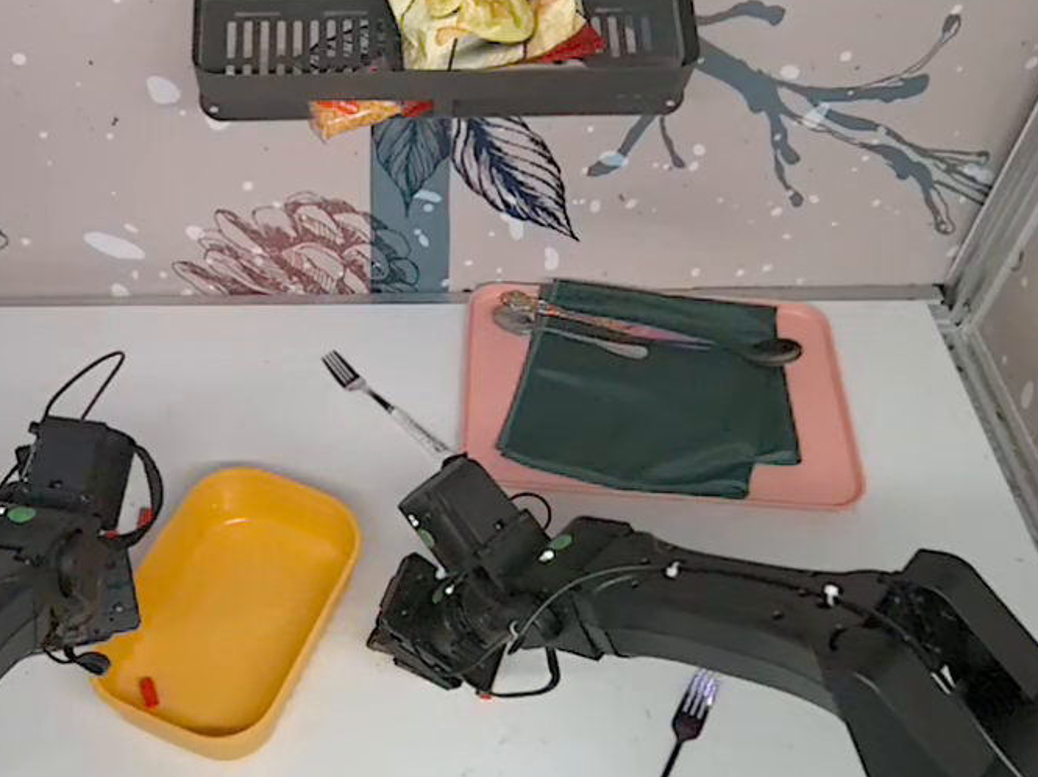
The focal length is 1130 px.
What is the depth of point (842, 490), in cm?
106.8
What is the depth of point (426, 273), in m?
1.255
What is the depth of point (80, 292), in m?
1.276
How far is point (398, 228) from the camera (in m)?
1.229
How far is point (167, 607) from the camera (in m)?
0.979
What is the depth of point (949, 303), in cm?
125.6
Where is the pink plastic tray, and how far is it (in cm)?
(826, 400), 113.3 cm
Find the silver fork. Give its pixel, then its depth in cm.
(337, 368), 116.6 cm
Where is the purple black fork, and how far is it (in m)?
(704, 695), 0.929 m
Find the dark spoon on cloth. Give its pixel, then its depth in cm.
(586, 326), 120.9 cm
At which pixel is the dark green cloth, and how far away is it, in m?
(693, 423), 1.124 m
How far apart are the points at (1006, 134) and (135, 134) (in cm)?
88.0
